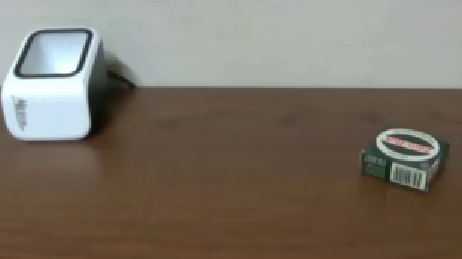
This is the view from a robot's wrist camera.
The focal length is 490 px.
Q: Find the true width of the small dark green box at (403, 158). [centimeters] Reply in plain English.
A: To fit around the small dark green box at (403, 158), the fingers should spread 6.5 centimeters.
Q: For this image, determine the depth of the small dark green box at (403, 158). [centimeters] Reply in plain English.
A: In this image, the depth of the small dark green box at (403, 158) is roughly 42.6 centimeters.
